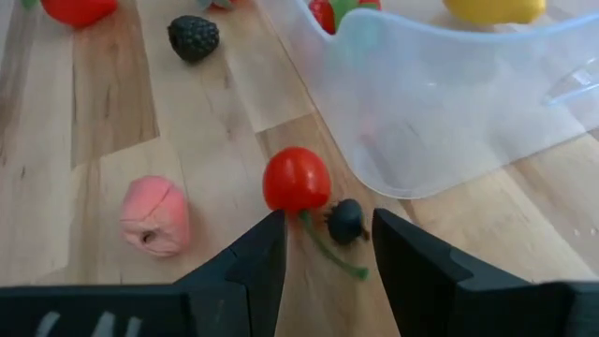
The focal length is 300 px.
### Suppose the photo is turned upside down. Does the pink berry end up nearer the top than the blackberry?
yes

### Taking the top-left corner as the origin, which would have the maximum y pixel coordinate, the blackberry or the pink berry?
the pink berry

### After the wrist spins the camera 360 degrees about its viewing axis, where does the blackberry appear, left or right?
left

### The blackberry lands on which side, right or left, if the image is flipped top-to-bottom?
left

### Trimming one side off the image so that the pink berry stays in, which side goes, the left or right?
right

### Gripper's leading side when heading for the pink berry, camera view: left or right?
left

